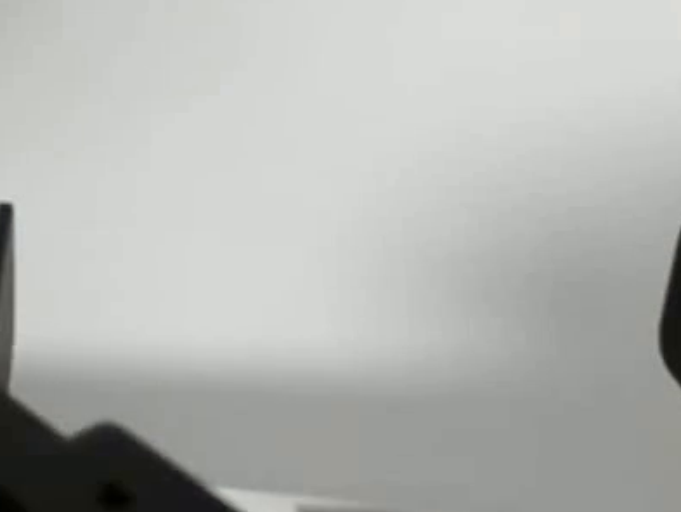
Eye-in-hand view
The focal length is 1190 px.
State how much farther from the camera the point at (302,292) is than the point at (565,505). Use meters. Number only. 0.089
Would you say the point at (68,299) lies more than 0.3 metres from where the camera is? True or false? true
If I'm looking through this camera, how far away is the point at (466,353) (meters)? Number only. 0.567
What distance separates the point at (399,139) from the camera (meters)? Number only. 0.626
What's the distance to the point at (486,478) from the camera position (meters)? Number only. 0.542
